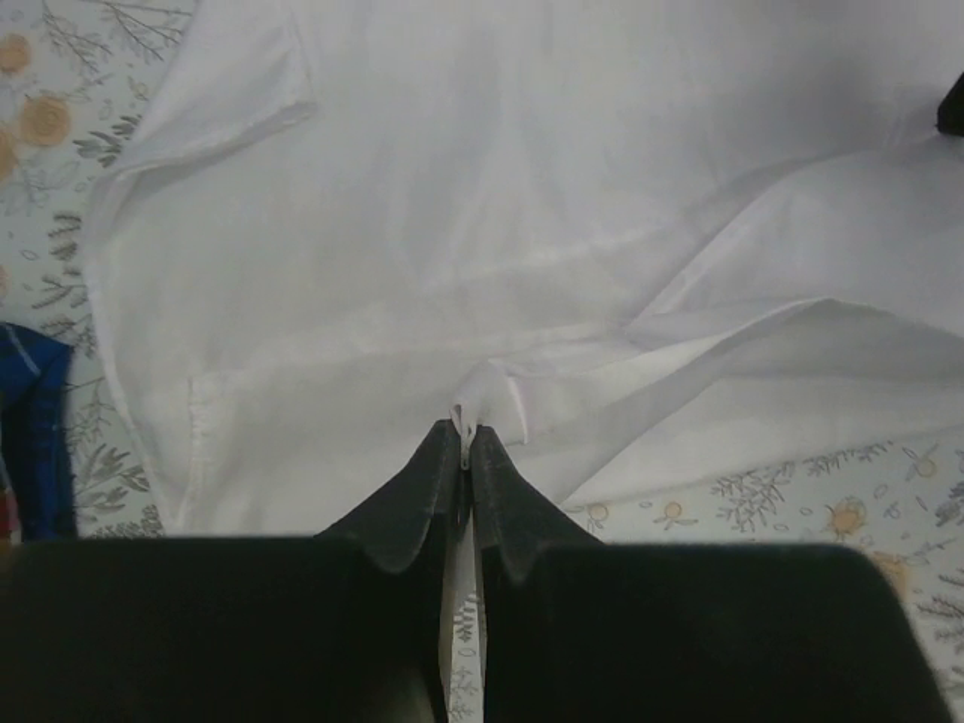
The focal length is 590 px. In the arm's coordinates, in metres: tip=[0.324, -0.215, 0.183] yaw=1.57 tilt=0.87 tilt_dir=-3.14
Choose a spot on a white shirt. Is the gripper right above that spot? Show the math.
White shirt: at (452, 226)
Spot straight below the gripper: (471, 398)
Gap right in the image ≈ -0.010 m
Gap up in the image ≈ 0.090 m
Image right, in the arm's axes = (cos(yaw), sin(yaw)) = (cos(1.57), sin(1.57)) = (0.001, 1.000)
Image up, in the arm's axes = (-sin(yaw), cos(yaw)) = (-1.000, 0.001)
Move = gap right × image right + gap up × image up = -0.010 × (0.001, 1.000) + 0.090 × (-1.000, 0.001) = (-0.090, -0.010) m
Goal = tip + move = (0.324, -0.215) + (-0.090, -0.010) = (0.234, -0.225) m
Distance to move = √((-0.090)² + (-0.010)²) = 0.091 m
Lined up (within 0.02 m)? 0.091 ≥ 0.02, so no
